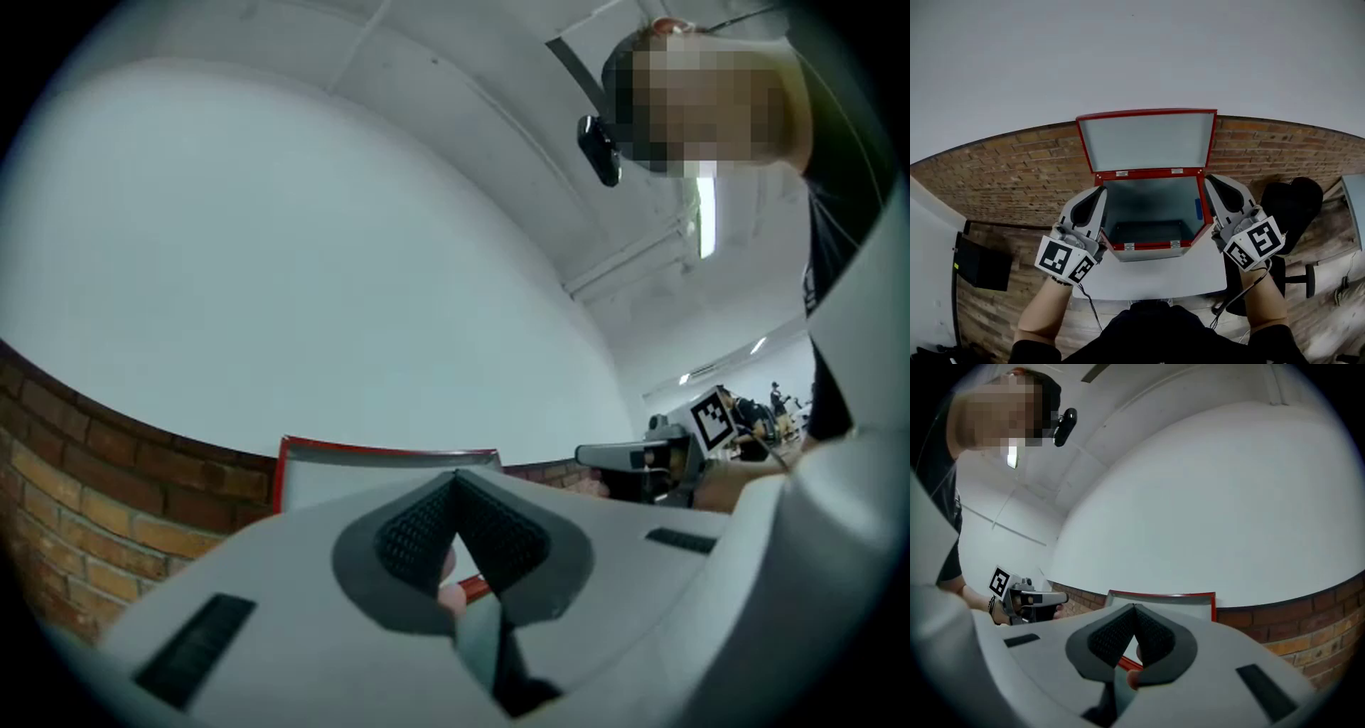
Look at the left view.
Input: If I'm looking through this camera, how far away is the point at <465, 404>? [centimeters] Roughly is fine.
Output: 45 centimeters
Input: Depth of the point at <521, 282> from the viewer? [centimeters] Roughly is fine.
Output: 101 centimeters
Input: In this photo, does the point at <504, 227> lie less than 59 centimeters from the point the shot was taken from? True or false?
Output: False
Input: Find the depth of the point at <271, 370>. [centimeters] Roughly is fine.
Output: 24 centimeters
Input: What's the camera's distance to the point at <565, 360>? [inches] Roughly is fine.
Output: 41 inches
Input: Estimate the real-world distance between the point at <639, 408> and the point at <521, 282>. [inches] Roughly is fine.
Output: 114 inches
